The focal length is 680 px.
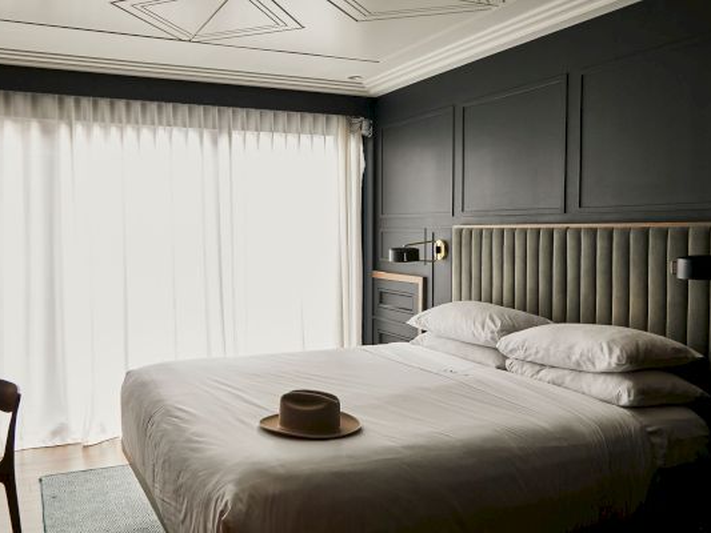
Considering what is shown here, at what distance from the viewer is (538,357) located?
2.83 metres

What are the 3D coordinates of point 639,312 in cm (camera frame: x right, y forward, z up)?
(118, 286, -19)

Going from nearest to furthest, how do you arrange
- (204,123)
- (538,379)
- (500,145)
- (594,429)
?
(594,429) → (538,379) → (500,145) → (204,123)

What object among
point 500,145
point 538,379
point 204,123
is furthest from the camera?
point 204,123

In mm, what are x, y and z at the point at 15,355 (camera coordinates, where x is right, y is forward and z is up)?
(-2056, 4083, -536)

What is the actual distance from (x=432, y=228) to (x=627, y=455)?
2282mm

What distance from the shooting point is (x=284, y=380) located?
2.94m

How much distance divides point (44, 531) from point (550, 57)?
3.21 m

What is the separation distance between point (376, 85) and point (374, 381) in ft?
8.28

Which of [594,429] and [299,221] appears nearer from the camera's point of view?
[594,429]

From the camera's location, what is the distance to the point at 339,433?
2.13 metres

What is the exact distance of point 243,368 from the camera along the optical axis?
315cm

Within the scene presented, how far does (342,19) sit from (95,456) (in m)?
2.79

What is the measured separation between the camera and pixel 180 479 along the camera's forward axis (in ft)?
6.79

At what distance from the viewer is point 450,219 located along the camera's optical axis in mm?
4170

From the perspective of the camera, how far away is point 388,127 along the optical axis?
15.9ft

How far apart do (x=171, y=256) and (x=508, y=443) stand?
296 centimetres

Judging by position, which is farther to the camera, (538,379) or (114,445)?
(114,445)

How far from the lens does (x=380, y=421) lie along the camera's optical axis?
230cm

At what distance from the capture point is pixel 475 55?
151 inches

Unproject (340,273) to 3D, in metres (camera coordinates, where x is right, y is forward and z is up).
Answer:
(-0.11, 5.00, -0.05)

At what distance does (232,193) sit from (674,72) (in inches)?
111

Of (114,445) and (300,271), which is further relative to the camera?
(300,271)
